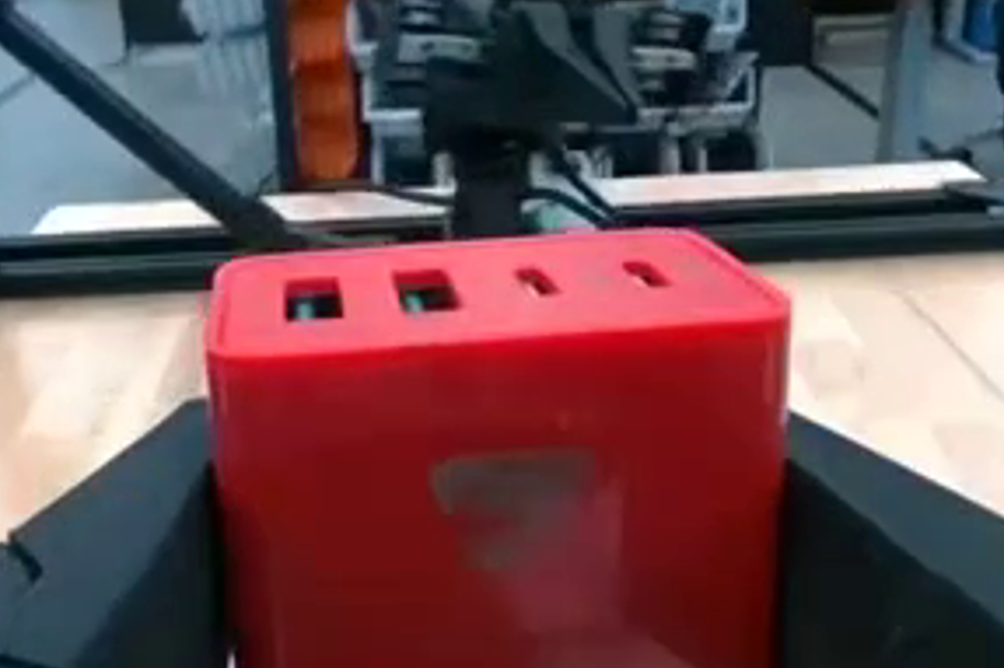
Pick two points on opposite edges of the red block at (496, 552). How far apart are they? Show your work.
Actual size ~ 4.4 cm
Opposite edges: (225, 552), (774, 552)
Size in pixels = 774 - 225 = 549 px
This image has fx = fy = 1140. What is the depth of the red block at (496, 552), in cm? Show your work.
Distance = focal length * actual size / size in pixels = 1140 * 4.4 / 549 = 9.1 cm
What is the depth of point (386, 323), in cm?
8.6
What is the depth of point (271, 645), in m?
0.09
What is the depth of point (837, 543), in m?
0.08
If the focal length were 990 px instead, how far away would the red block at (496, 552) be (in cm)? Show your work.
Distance = focal length * actual size / size in pixels = 990 * 4.4 / 549 = 7.9 cm
